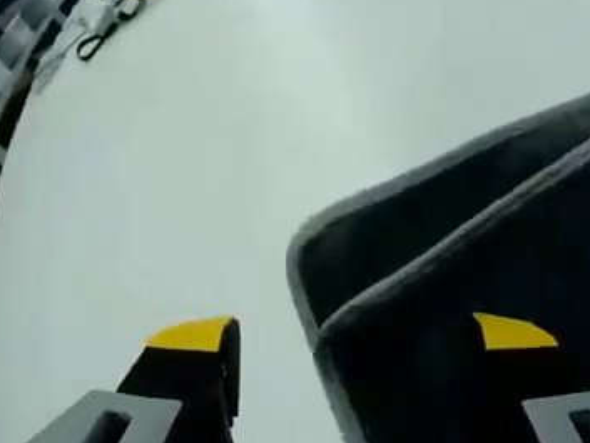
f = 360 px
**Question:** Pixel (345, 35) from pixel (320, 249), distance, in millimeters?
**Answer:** 181 mm

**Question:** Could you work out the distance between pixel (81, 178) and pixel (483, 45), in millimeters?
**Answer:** 443 mm

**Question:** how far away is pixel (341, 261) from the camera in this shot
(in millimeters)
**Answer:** 166 mm

